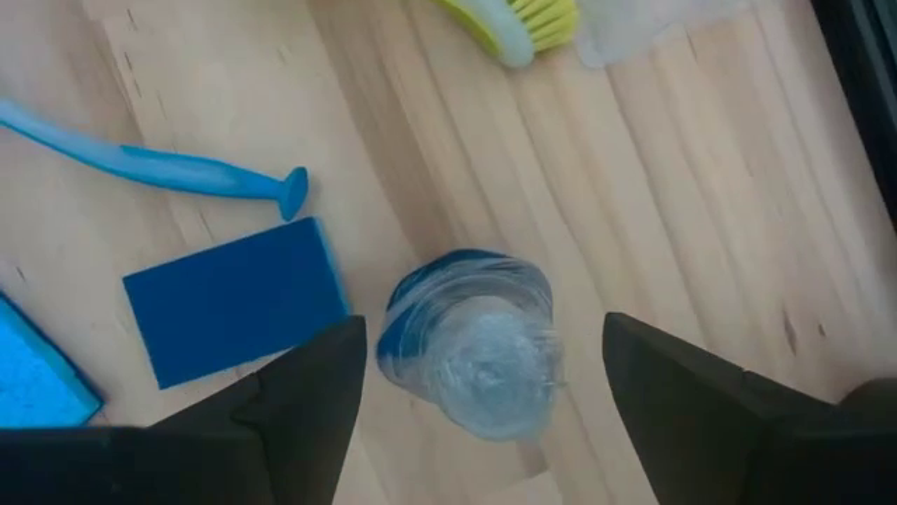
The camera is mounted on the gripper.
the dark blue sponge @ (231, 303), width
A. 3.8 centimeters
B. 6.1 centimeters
B
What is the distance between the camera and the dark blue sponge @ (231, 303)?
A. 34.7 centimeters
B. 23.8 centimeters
B
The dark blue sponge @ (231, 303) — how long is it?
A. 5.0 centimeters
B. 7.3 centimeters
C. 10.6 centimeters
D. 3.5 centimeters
C
